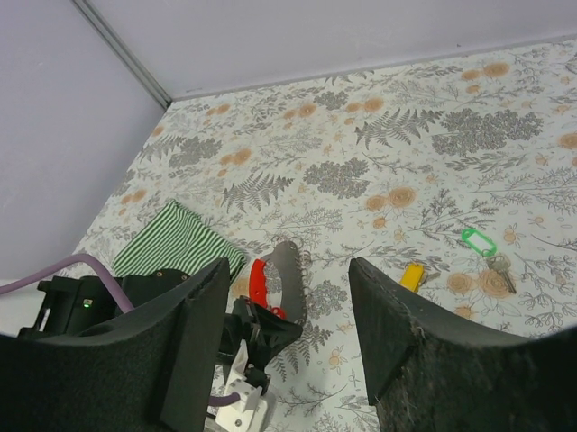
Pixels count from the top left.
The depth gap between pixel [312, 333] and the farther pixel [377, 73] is 0.26 m.
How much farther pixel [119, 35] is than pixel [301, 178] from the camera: 0.28 m.
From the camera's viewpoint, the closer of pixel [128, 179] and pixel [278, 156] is pixel [278, 156].
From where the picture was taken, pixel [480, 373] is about 0.05 m away.
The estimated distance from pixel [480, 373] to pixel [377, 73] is 0.78 m.
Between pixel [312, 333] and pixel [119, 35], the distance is 0.93 m.
